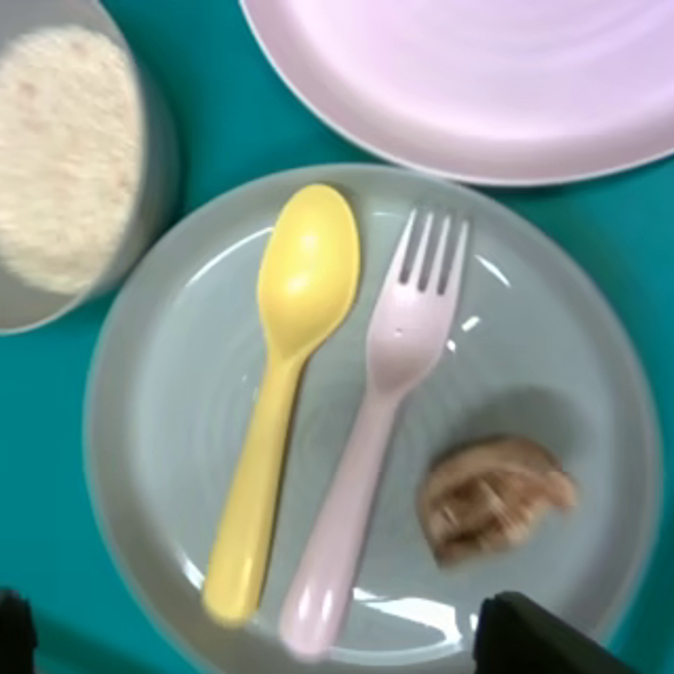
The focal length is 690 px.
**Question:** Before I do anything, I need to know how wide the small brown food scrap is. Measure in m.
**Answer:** Approximately 0.046 metres.

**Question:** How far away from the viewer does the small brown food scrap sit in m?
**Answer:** Approximately 0.208 metres.

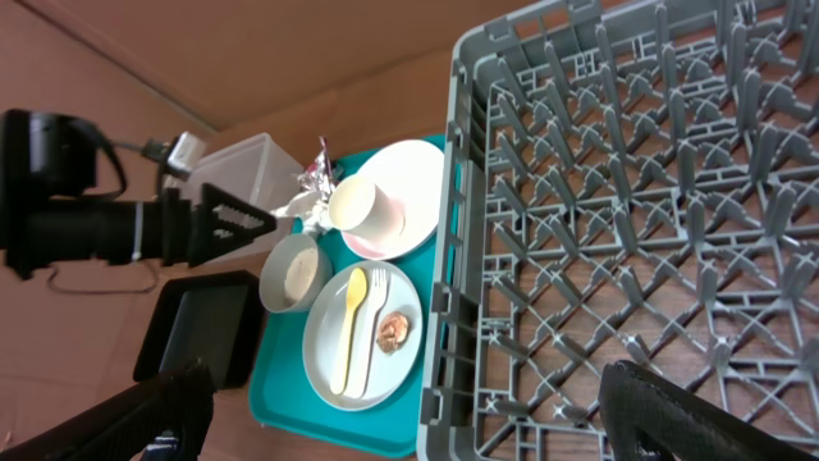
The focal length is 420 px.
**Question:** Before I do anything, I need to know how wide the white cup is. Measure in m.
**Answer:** Approximately 0.064 metres.

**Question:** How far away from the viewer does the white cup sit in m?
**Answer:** Approximately 0.501 metres.

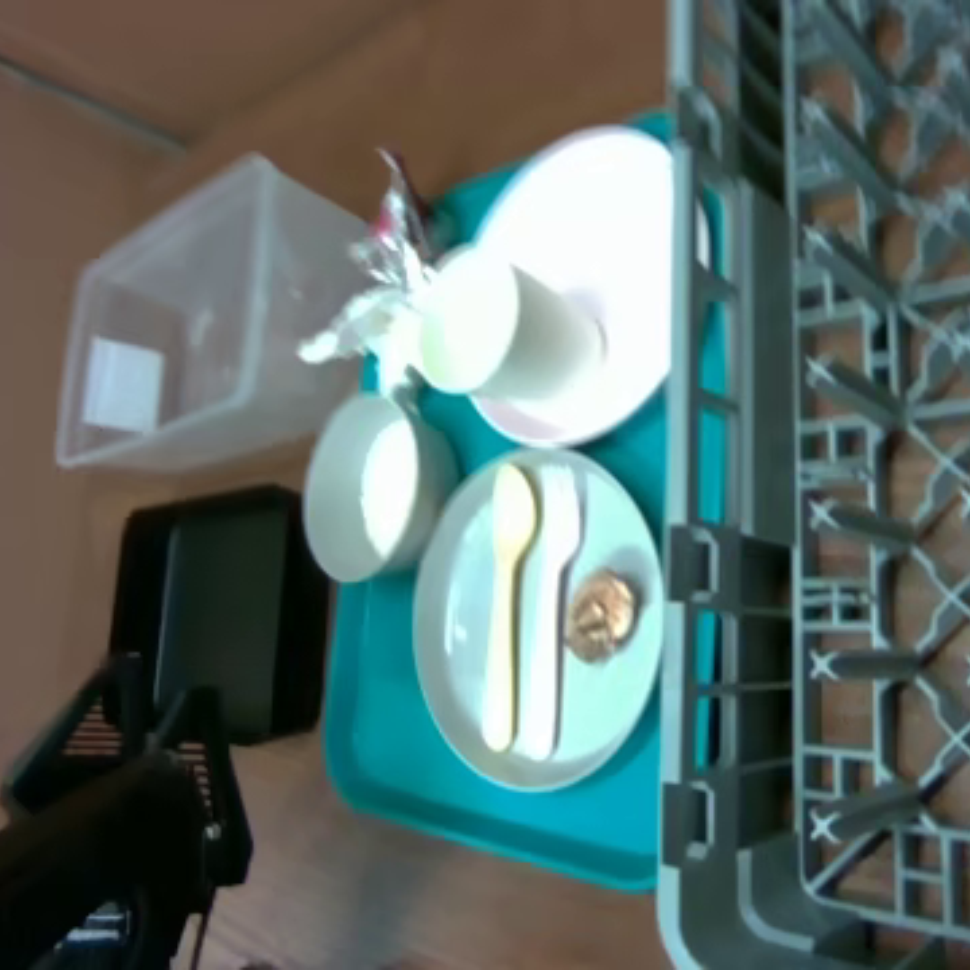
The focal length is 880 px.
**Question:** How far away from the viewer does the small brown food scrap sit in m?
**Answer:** Approximately 0.454 metres.

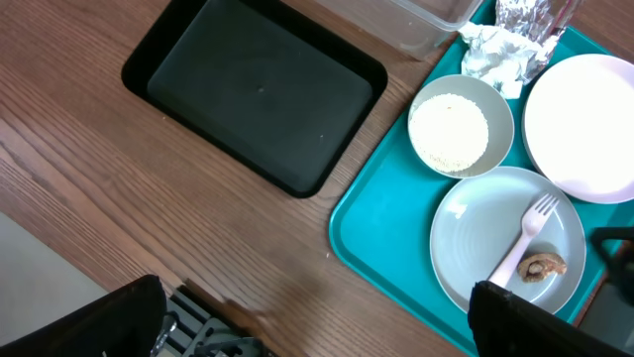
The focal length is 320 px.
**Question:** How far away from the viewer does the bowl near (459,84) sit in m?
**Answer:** Approximately 0.380 metres.

